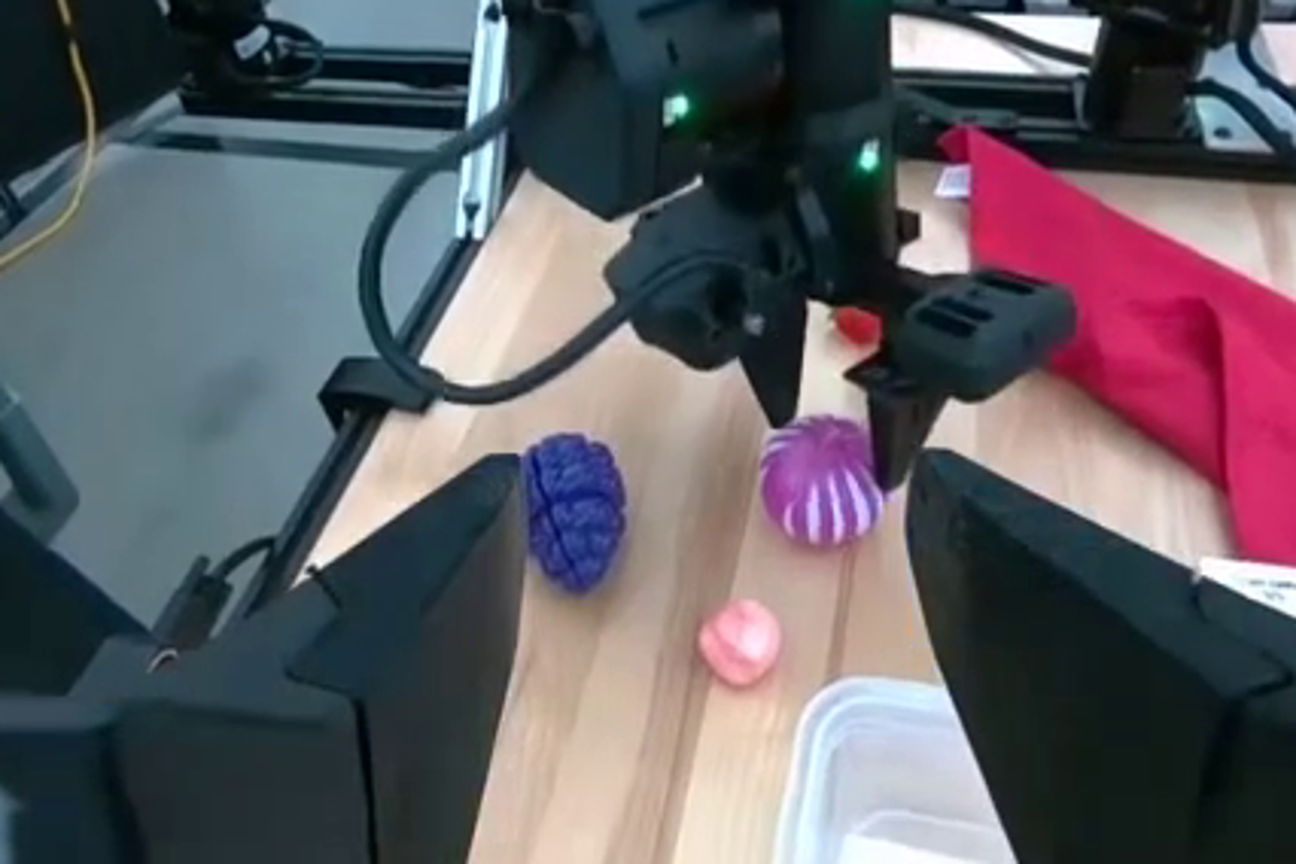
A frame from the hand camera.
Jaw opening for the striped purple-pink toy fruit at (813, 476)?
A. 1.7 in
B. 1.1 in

A

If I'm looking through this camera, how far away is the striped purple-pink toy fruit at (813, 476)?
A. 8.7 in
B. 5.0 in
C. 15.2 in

C

